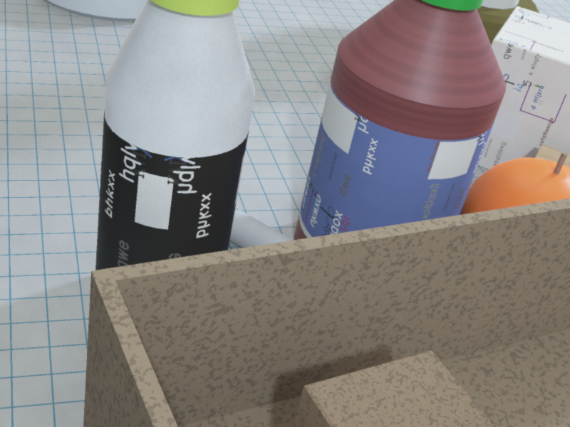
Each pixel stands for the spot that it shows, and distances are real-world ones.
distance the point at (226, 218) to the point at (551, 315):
15 centimeters
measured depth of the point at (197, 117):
26 centimeters
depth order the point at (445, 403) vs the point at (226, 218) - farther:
the point at (226, 218)
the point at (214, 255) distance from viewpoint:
24 centimeters
